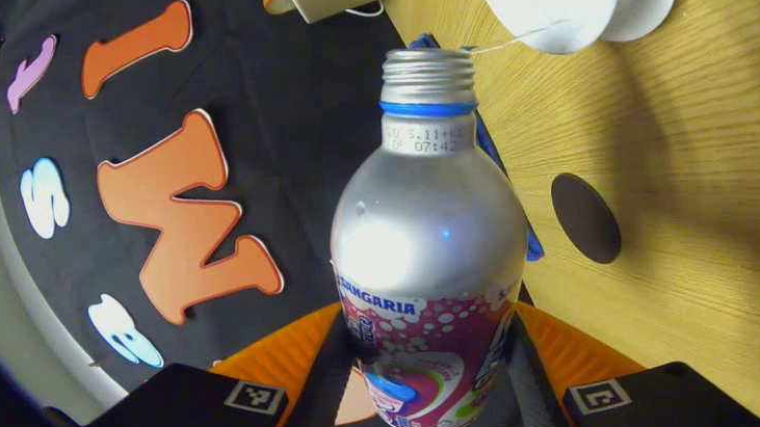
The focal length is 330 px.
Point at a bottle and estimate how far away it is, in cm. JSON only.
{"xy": [428, 235], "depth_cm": 8.4}
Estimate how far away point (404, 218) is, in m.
0.086
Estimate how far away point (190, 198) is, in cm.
50.6
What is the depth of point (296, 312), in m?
0.539
